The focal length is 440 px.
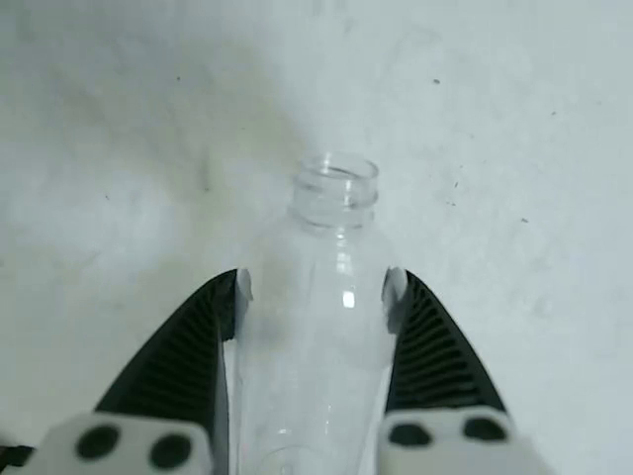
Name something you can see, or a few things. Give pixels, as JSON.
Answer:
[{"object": "open bottle", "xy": [317, 335]}]

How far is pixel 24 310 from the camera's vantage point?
166mm

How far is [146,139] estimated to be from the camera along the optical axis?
150 millimetres

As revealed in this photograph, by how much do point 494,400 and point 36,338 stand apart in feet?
0.544

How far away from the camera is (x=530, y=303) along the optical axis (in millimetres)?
187

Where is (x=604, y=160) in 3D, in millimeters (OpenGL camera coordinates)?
(106, 29, -169)

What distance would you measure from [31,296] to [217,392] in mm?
113

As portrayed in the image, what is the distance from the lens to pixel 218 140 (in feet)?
0.499

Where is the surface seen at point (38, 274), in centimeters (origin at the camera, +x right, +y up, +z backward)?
(-10.4, -1.3, -16.2)

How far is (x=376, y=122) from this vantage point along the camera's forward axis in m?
0.155

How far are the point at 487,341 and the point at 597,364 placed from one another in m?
0.056

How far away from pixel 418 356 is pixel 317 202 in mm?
74

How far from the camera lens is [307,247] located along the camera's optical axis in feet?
0.523

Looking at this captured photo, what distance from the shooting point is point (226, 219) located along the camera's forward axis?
0.162 m

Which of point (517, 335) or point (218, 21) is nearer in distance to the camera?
point (218, 21)

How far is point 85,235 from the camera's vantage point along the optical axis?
0.520 feet

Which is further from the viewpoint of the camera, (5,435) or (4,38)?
(5,435)
